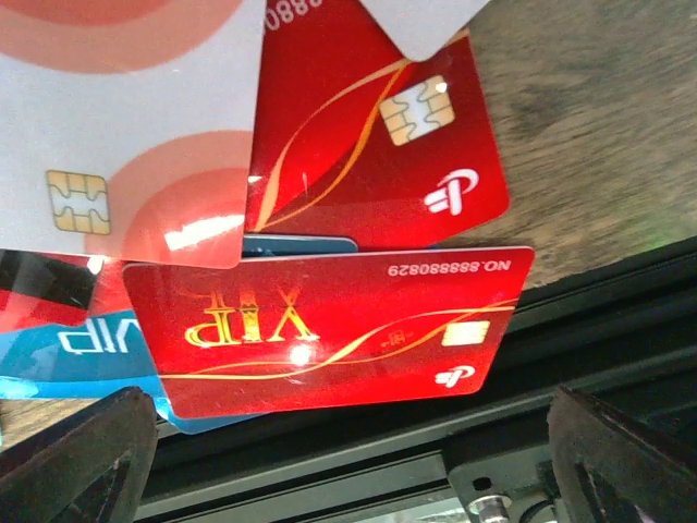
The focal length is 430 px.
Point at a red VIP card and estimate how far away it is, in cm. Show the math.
Location: (267, 335)
Edges: (147, 342), (506, 323)
Apparent size = √((506 − 147)² + (342 − 323)²) = 360 px
True size ≈ 8.6 cm
Depth = focal length × true size / apparent size = 430 × 8.6 / 360 = 10.3 cm
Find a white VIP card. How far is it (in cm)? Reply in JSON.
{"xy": [419, 26], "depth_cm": 6.2}
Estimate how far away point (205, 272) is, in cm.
8.5
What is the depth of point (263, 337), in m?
0.098
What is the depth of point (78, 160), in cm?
6.7
